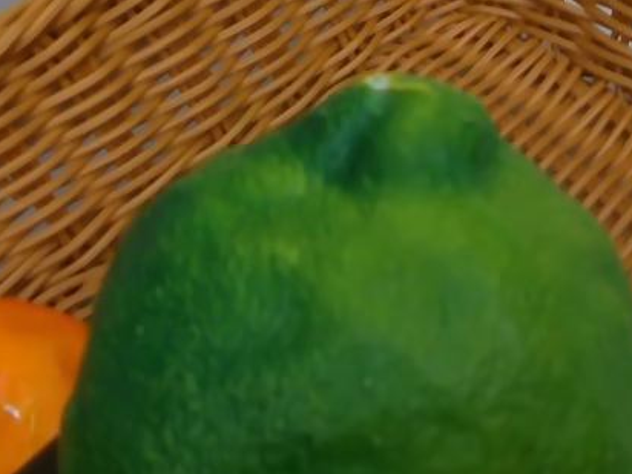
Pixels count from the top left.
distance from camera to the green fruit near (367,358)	7.1 centimetres
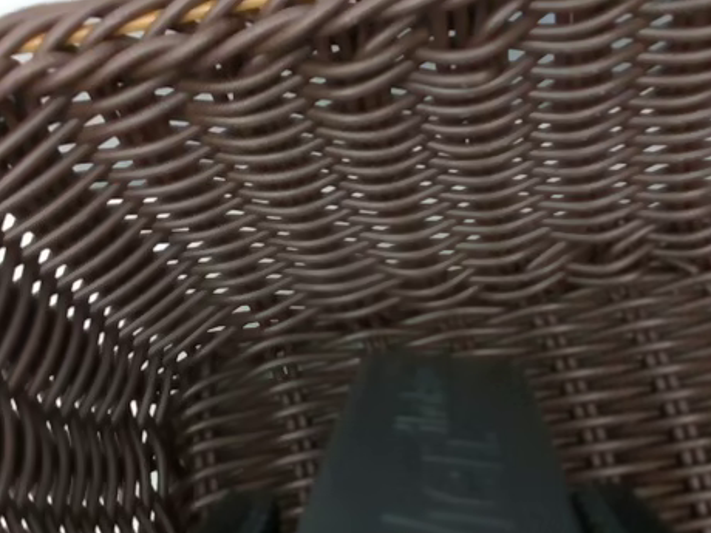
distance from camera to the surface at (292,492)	22.6 centimetres
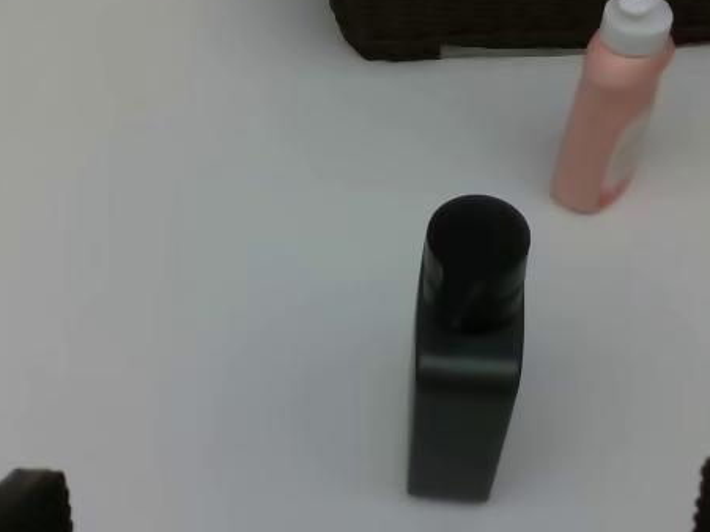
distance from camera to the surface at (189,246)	45.7 centimetres
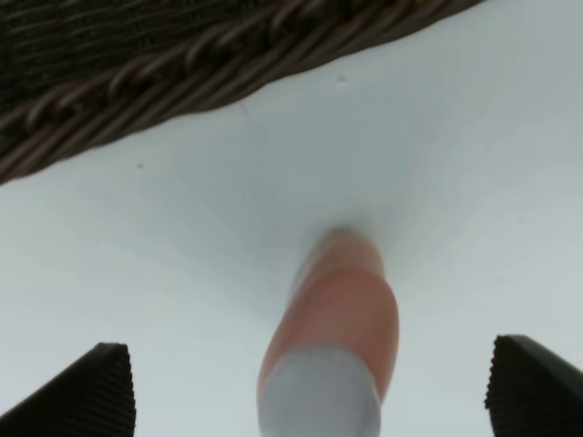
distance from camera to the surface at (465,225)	21.7 centimetres
